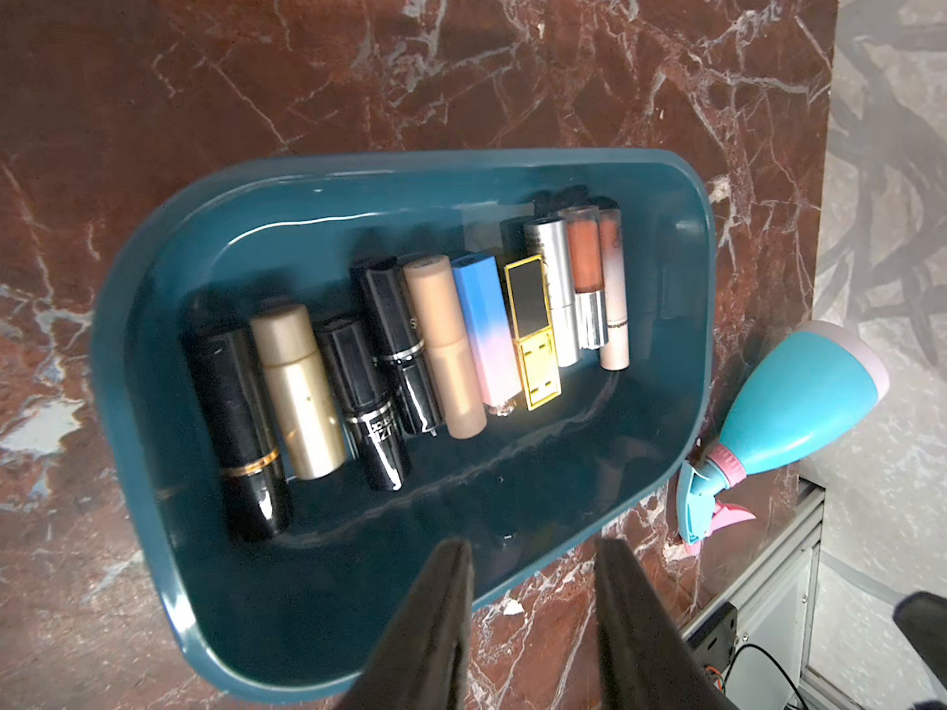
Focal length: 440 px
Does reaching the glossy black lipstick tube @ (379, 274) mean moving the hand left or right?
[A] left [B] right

A

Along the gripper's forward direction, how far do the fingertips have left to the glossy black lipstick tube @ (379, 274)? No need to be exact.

4 in

